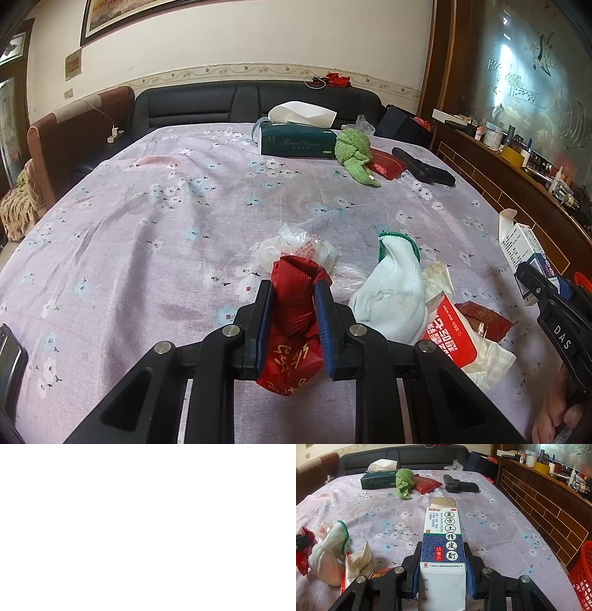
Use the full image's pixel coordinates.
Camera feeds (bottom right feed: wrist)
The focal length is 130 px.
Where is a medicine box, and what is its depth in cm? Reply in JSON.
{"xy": [444, 546], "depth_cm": 10.5}
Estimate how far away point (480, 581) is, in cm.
7.1
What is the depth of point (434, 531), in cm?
11.6
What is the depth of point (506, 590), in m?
0.06
